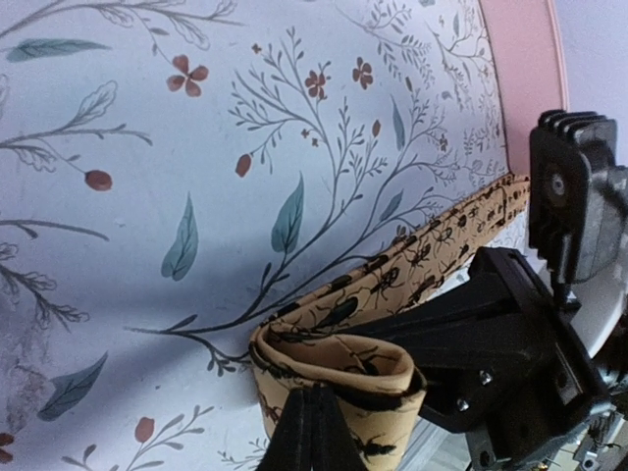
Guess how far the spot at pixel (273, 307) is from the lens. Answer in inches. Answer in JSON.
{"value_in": 5.1}
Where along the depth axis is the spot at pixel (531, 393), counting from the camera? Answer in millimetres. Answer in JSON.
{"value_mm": 104}
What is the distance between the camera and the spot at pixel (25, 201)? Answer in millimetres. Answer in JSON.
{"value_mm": 64}
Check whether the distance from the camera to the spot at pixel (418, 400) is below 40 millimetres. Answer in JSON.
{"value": false}
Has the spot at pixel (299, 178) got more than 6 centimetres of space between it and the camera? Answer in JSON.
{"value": true}
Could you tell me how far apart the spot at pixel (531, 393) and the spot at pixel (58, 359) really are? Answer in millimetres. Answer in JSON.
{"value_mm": 167}
